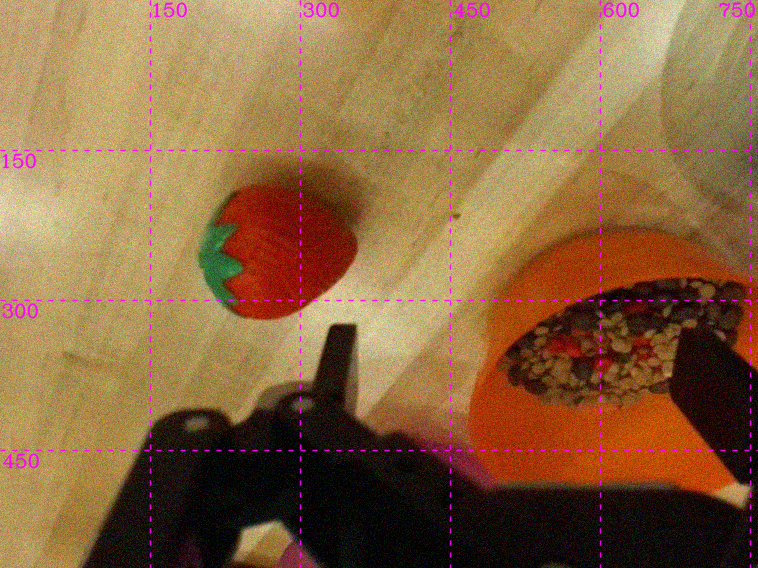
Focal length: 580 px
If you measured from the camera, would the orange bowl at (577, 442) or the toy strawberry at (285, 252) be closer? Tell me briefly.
The toy strawberry is in front.
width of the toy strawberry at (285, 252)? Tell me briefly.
Maybe 0.045 m.
